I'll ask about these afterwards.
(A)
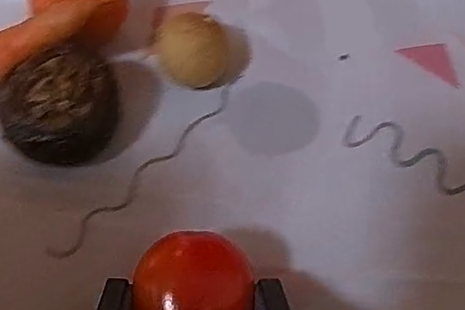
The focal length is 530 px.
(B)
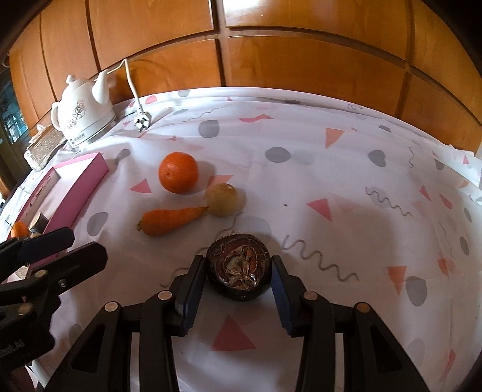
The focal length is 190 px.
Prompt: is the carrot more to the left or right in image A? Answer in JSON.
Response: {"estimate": "left"}

